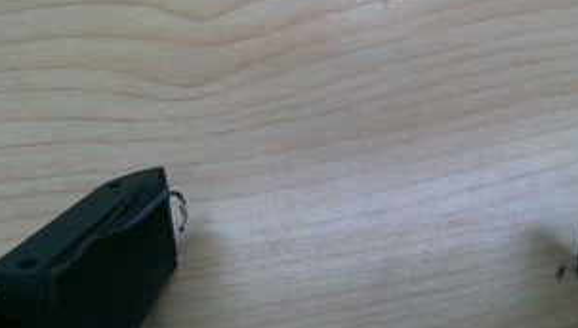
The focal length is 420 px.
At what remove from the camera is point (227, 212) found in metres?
0.108

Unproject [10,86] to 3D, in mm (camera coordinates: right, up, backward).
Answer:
(-82, 23, -132)

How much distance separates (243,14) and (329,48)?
0.030 m

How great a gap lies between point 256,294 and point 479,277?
2.12 inches

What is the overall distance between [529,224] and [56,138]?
0.130 m

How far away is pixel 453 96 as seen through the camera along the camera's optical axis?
0.377 ft

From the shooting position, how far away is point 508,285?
0.093 metres

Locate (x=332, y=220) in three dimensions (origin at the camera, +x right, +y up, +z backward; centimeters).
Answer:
(1.1, -1.4, -10.4)

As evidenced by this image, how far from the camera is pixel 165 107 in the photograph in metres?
0.123

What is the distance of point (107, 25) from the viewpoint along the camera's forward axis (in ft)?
0.453

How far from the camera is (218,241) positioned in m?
0.106

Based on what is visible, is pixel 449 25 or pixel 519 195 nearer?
pixel 519 195

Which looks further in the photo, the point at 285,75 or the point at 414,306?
the point at 285,75

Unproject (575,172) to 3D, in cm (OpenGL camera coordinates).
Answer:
(7.6, -0.2, -10.2)

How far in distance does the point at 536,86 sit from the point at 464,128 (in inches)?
1.05

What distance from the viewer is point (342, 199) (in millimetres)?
106

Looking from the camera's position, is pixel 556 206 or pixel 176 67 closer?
pixel 556 206

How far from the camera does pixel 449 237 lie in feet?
0.325

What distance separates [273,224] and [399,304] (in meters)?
0.036

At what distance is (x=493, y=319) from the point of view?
0.090 metres

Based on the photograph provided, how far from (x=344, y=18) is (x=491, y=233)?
78mm
